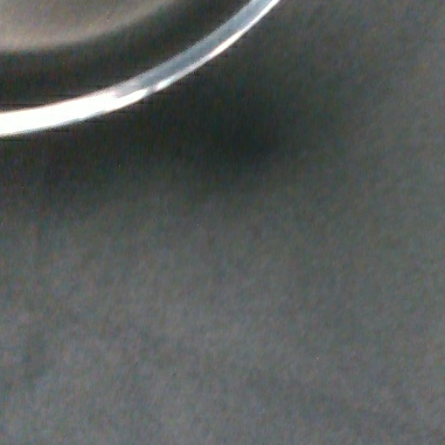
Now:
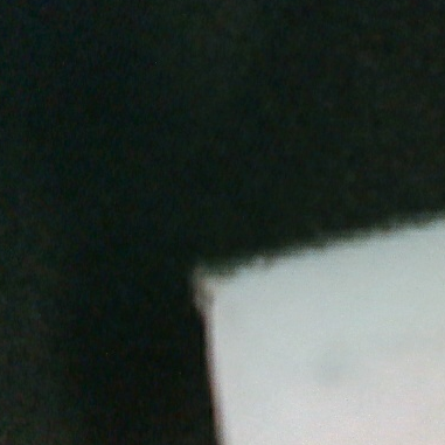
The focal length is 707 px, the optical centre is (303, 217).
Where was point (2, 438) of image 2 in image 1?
out of view
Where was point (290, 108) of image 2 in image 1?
out of view
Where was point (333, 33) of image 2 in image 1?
out of view
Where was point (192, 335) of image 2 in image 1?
out of view
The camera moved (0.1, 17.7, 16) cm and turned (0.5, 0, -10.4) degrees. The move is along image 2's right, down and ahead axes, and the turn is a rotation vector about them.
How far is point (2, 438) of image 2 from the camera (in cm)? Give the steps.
In image 1: out of view, so can't triangulate
Depth by eye: about 5.7 cm
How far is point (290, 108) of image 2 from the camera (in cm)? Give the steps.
In image 1: out of view, so can't triangulate
Depth by eye: about 5.7 cm
